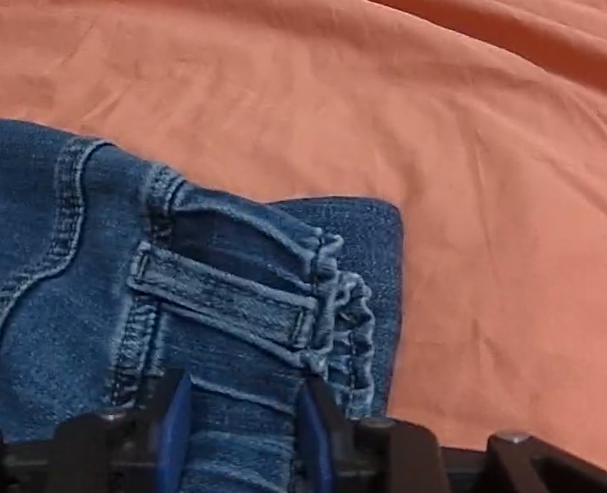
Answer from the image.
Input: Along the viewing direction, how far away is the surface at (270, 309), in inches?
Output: approx. 6.4 in
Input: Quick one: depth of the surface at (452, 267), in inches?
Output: approx. 8.2 in
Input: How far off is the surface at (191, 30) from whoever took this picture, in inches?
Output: approx. 12.8 in
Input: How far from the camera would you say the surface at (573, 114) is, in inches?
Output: approx. 10.0 in
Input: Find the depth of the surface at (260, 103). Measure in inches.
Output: approx. 10.9 in
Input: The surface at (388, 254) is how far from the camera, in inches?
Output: approx. 7.8 in
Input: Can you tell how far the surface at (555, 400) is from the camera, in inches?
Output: approx. 6.8 in
